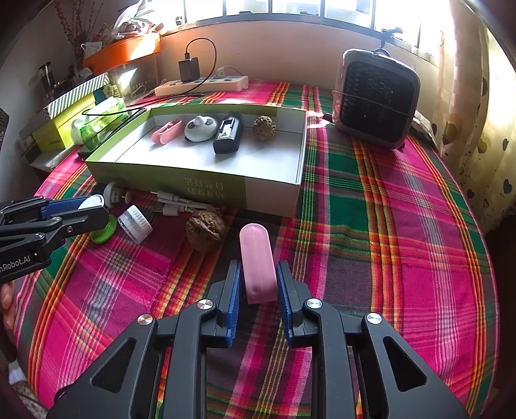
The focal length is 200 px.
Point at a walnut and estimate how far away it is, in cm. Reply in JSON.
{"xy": [206, 228], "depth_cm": 12.3}
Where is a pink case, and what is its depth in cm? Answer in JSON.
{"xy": [255, 245], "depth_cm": 11.4}
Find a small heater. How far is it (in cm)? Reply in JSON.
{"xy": [377, 91], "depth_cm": 17.7}
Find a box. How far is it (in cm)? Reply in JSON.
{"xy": [257, 178], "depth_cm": 13.1}
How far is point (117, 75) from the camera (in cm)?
35.9
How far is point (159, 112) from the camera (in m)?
0.253
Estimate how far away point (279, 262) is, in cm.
11.4
